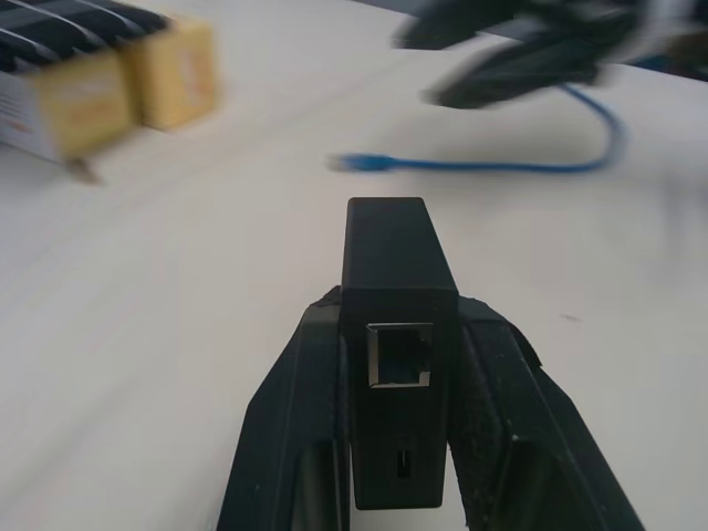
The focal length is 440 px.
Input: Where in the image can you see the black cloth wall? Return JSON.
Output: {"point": null}
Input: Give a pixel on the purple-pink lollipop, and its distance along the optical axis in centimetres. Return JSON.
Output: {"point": null, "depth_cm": null}
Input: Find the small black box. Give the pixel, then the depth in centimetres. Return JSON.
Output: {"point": [398, 366], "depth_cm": 7.5}
